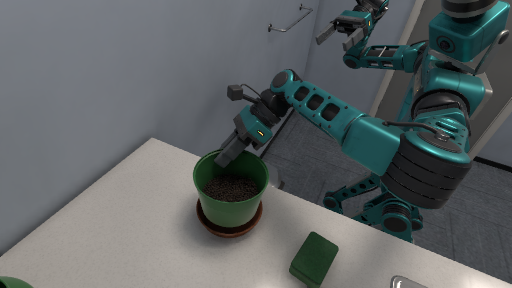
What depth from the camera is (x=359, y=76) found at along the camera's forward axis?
233.1 centimetres

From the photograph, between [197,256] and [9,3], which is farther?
[197,256]

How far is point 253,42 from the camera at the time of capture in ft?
4.17

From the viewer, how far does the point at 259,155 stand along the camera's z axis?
2061 millimetres

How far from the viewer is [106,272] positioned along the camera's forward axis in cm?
52.1

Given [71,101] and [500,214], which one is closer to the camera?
[71,101]

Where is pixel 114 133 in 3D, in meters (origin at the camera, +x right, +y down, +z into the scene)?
(-0.352, -0.026, 0.690)

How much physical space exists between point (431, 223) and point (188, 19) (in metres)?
1.87

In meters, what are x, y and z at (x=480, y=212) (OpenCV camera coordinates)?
(1.531, 0.467, 1.892)

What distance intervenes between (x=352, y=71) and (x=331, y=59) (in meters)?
0.20

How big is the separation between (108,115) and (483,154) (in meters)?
2.73

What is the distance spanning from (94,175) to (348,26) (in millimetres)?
826

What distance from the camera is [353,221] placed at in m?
0.65

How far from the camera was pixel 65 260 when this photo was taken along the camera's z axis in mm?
531

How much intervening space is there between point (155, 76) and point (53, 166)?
32.8 cm

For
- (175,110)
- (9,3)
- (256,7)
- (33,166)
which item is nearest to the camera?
(9,3)

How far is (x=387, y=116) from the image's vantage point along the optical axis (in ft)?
7.95

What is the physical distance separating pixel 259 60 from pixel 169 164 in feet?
2.83

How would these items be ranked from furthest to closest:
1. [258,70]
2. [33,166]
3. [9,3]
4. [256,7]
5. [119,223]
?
[258,70] > [256,7] > [119,223] > [33,166] > [9,3]

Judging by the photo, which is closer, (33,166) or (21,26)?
(21,26)

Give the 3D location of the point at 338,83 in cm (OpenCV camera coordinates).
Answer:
(72.7, -53.3, 244.3)

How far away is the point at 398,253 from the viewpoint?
600 millimetres

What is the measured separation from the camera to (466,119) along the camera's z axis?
1.817 ft
